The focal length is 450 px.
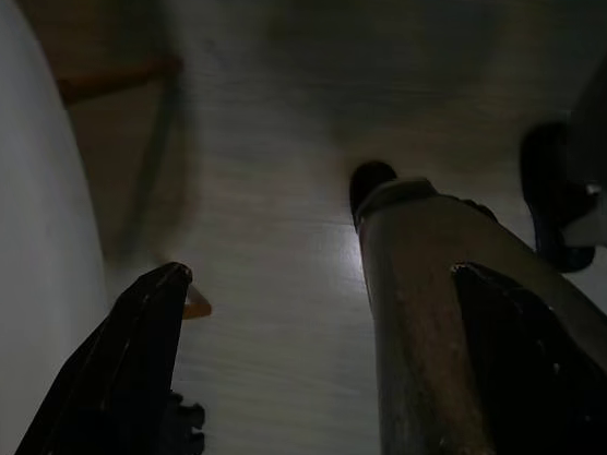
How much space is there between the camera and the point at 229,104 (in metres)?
0.601

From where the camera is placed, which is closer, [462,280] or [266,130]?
[462,280]

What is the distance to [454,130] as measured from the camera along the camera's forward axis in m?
0.568

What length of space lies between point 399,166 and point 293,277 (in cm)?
21.4

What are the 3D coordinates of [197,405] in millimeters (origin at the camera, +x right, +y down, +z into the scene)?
(-174, 291, 720)

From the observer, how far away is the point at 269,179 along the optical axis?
61.5cm

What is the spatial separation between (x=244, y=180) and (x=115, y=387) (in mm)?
561

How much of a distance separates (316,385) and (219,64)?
1.588 ft

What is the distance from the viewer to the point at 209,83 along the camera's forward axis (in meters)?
0.598

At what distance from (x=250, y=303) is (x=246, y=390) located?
0.148 meters

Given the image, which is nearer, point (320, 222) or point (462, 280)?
point (462, 280)

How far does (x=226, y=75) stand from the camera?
59.4cm

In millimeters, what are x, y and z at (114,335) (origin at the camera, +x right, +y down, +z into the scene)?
(-33, 19, 76)

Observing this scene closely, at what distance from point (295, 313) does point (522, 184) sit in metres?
0.352

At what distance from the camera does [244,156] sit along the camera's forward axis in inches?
24.09

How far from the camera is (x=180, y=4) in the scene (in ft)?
1.913

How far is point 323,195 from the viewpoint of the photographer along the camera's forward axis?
1.995 ft

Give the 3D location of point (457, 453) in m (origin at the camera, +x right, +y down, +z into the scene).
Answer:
(0.034, 0.050, 0.099)

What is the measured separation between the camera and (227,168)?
0.618m

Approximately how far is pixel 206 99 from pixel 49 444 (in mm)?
587

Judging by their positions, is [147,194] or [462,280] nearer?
[462,280]
